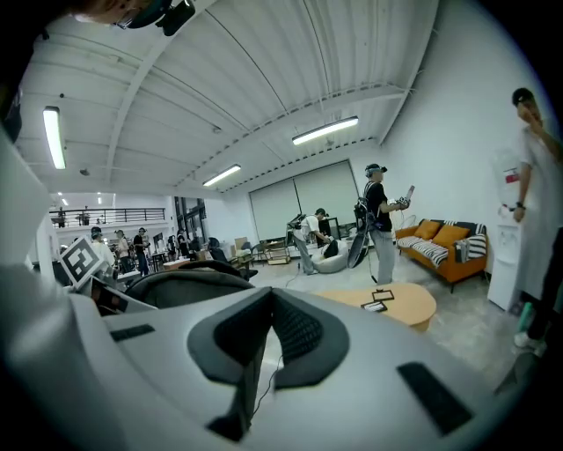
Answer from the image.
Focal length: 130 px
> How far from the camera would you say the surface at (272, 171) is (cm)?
403.1 cm
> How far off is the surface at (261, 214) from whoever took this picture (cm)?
450.4 cm
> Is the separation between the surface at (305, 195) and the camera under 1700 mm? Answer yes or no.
no
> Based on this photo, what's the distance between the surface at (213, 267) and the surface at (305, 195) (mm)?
3855 mm
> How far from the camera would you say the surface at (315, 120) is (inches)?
79.2 in
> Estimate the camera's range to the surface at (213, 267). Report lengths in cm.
29.1 cm
